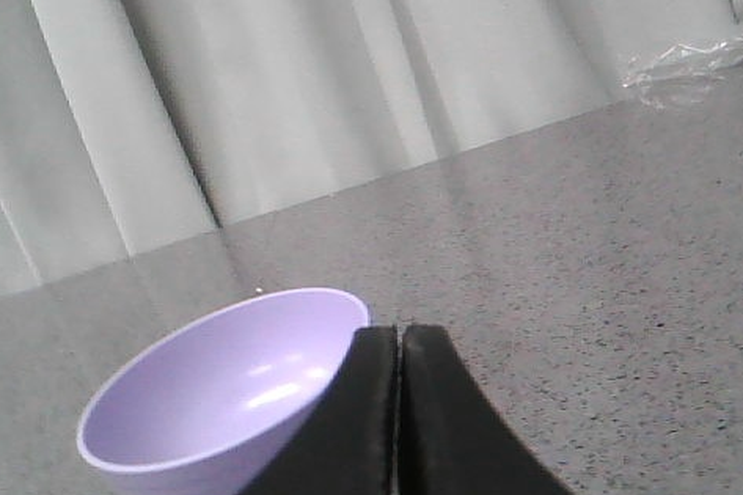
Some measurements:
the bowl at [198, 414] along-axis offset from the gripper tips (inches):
8.5
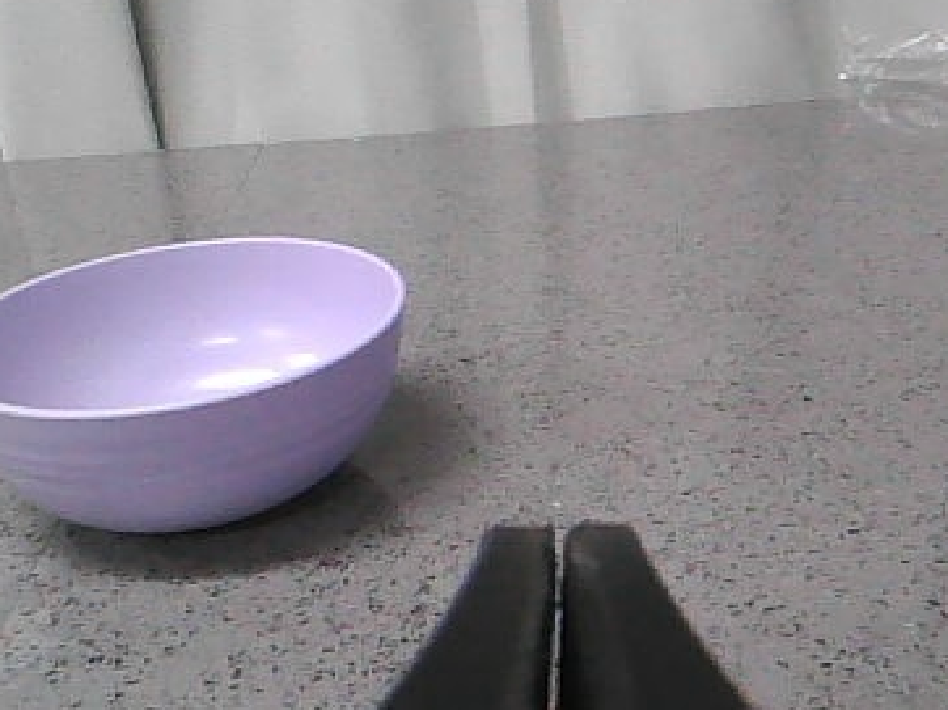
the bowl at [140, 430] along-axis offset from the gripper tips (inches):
7.5
